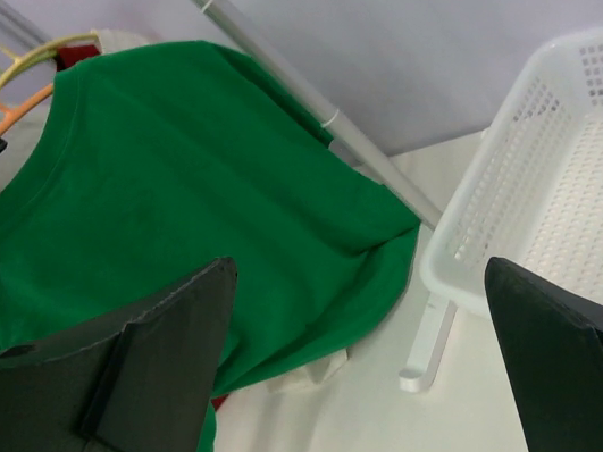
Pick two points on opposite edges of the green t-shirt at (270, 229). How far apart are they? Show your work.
Physical size ≈ 43.0 cm
Edge pixels: (15, 179), (411, 257)
Apparent size = √((411 - 15)² + (257 - 179)²) = 404 px
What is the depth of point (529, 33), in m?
0.533
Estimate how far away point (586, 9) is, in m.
0.490
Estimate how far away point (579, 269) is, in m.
0.447
